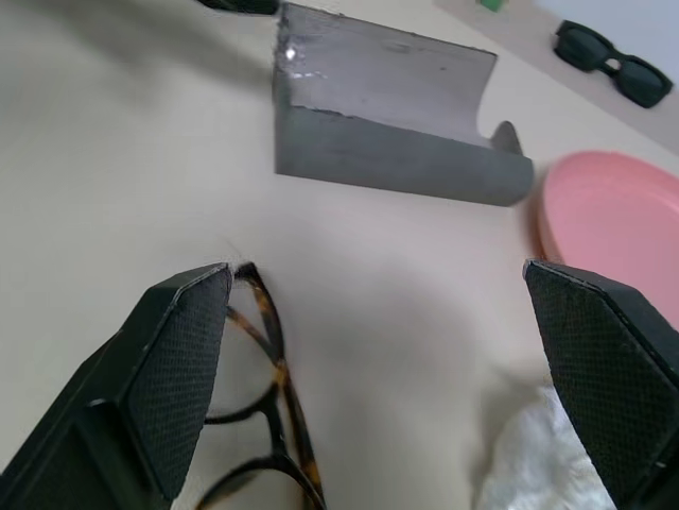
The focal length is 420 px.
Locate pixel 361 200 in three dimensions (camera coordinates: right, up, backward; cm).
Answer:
(1.4, 3.0, -22.8)

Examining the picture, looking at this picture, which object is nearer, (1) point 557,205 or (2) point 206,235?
(2) point 206,235

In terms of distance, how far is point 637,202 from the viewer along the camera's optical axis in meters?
0.30

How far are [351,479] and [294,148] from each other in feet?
0.47

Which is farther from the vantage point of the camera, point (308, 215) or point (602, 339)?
point (308, 215)

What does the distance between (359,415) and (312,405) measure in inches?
0.72

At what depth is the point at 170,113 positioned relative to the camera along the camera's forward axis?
0.22 meters

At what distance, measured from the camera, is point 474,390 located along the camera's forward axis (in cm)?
17.9

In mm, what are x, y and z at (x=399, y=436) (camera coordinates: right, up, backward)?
(24, -68, -157)

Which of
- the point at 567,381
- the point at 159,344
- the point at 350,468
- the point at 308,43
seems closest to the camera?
the point at 159,344

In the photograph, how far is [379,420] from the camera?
0.16 meters

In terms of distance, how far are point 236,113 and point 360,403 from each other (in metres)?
0.17

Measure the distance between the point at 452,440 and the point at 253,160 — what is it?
16.1 centimetres

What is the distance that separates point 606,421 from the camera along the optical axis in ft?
0.23

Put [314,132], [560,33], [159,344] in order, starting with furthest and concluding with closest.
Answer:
1. [560,33]
2. [314,132]
3. [159,344]

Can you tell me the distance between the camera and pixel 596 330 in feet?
0.24

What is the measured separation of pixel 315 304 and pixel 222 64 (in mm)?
172

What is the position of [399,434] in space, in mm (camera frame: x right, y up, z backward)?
(24, -68, -158)

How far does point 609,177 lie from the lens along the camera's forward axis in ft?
0.98

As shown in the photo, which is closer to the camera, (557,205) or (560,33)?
(557,205)

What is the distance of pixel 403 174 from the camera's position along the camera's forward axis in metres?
0.23

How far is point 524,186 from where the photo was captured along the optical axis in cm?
24.5

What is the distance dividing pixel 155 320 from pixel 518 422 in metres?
0.16
